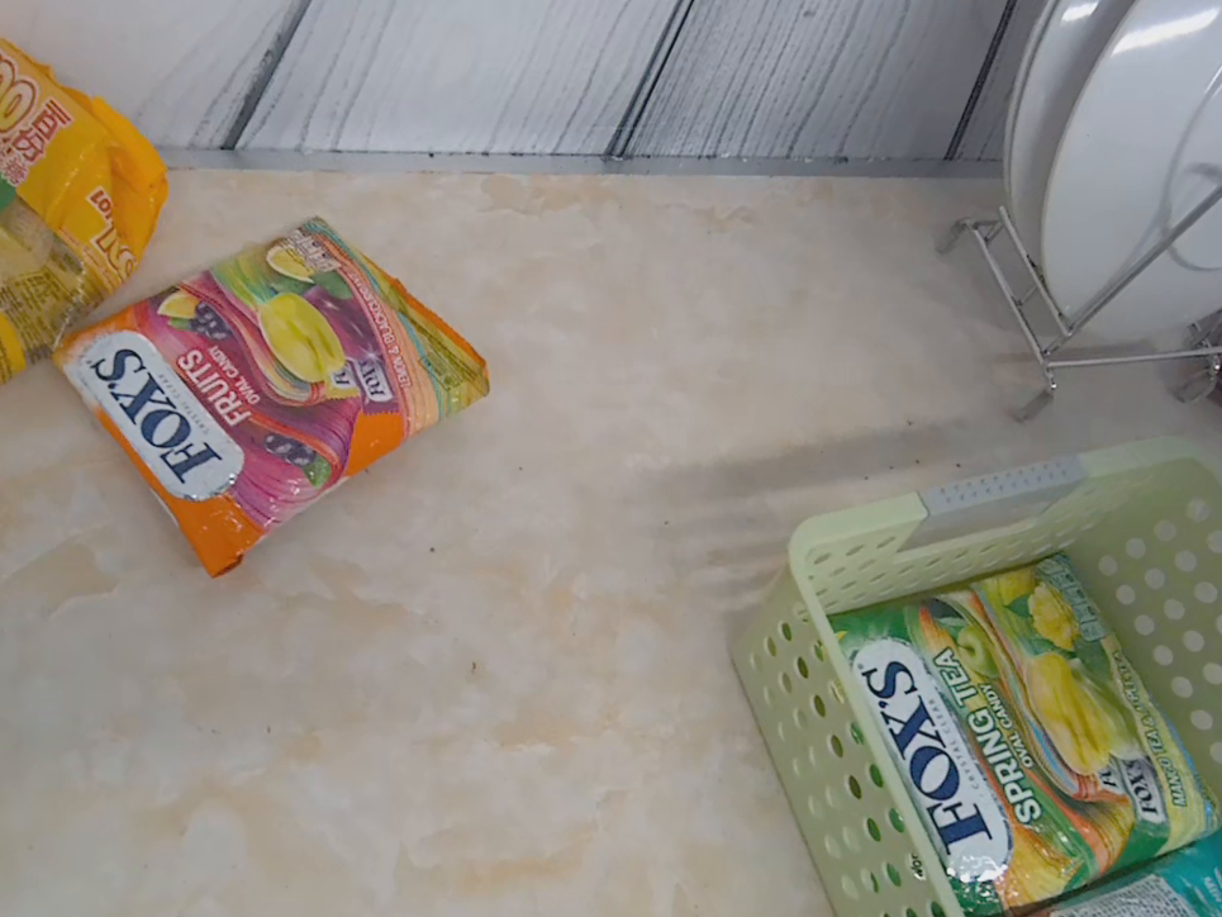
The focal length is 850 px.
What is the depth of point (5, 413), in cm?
37.9
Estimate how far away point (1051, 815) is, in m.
0.325
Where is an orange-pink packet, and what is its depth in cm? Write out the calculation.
Position in the image: (275, 383)
Opposite edges: (134, 463), (398, 282)
Span in the image = √((398 - 134)² + (463 - 282)²) = 320 px
Actual span ≈ 14.9 cm
Depth = focal length · actual span / span in the image = 850 · 14.9 / 320 = 39.6 cm
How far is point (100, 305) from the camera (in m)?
0.408
